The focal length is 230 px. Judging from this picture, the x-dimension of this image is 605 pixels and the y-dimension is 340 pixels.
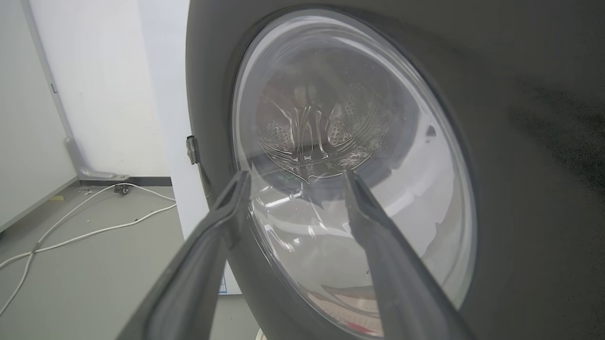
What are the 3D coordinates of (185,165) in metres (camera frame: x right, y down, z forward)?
(-0.216, 0.005, 0.432)

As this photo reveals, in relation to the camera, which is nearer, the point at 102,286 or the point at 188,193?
the point at 188,193

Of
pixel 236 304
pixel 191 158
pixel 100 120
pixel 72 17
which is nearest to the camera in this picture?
pixel 191 158

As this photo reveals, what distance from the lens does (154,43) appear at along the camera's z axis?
0.345 m

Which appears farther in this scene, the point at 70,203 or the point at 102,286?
the point at 70,203

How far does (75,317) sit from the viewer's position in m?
0.551

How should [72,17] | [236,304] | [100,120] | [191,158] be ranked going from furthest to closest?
[100,120]
[72,17]
[236,304]
[191,158]

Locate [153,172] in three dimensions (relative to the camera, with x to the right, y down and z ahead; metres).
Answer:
(-0.686, 0.046, 1.067)

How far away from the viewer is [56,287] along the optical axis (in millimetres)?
619

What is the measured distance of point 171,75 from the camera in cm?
36.5

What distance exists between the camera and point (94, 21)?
0.777 meters

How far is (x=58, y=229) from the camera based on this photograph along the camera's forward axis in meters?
0.823

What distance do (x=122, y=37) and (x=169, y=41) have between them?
2.294ft

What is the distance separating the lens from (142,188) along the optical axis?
1082 millimetres

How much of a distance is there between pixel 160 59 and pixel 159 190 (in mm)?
900

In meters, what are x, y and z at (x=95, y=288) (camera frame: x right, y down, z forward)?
(-0.584, 0.358, 0.628)

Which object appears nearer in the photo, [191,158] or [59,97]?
[191,158]

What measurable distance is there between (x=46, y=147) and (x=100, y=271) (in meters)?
0.583

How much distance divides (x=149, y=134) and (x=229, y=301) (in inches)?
30.10

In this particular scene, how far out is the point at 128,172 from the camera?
1.056 meters

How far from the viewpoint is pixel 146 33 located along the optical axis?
33.8cm

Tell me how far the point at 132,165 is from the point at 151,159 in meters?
0.094

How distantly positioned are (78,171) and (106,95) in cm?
39.7
